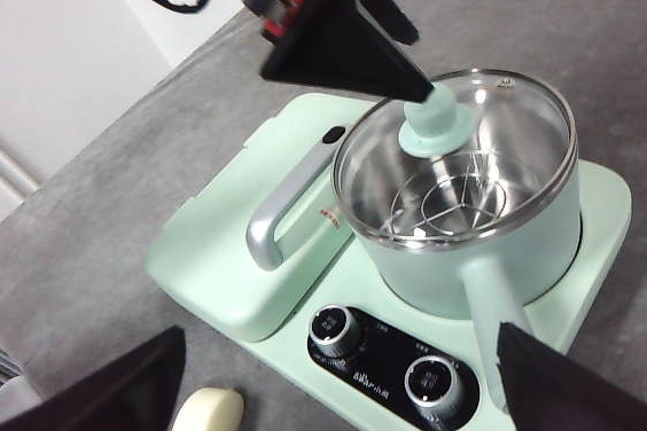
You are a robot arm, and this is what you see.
Measured from the fingertips in the gripper frame, the smooth bun at 208,430 lies 10.1cm left, 22.2cm down and 20.6cm forward.
The range from the camera to the steamer at 470,243 is 28.7cm.
Measured against the claw, the steamer at 470,243 lies right.
